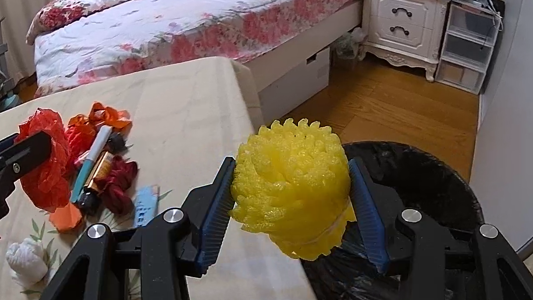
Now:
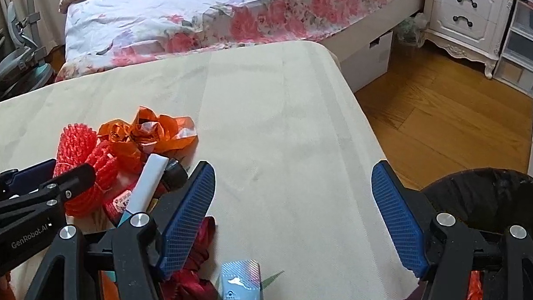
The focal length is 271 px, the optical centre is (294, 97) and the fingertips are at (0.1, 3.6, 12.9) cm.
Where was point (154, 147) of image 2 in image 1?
[102, 124]
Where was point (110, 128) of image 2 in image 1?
[76, 119]
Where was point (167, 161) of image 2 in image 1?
[110, 130]
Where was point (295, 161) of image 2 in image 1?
[191, 130]
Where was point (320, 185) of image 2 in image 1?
[203, 143]
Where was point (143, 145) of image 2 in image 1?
[96, 125]
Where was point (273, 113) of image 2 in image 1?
[183, 104]
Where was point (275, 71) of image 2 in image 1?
[190, 78]
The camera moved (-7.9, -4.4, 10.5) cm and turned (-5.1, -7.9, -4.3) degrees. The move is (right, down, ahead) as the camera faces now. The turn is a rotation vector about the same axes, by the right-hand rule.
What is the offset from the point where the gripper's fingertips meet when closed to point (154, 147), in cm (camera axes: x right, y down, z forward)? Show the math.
In image 1: (102, 124)
Lens distortion: significant, but it mostly cancels in the depth
Without the rotation = (102, 124) rotated by (5.1, 7.9, 4.3) degrees = (153, 87)
Parallax in y = 87 - 147 = -60 px
Pixels from centre = 87 - 97 = -10 px
Depth = (focal length * move down - pixels from centre * move ahead) / parallax = (271 * (-4.4) - (-10) * 10.5) / (-60) = (-1192.4 - (-105)) / (-60) = -1087.4 / (-60) = 18.1 cm
Right of the camera: about -10.5 cm
Down from the camera: about 3.7 cm
From the fingertips = (right, down, depth) - fingertips = (-10.5, 3.7, 18.1) - (0.1, 3.6, 12.9) = (-10.6, 0.1, 5.2) cm
Would the fingertips close on that exact spot? no
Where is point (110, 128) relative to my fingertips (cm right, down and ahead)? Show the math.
In image 1: (76, 119)
Lens distortion: too large to triangulate
Estimated depth: about 18.5 cm
Right of the camera: about -15.2 cm
Down from the camera: about 2.6 cm
From the fingertips = (right, down, depth) - fingertips = (-15.2, 2.6, 18.5) - (0.1, 3.6, 12.9) = (-15.3, -1.0, 5.6) cm
Would the fingertips close on that exact spot? no
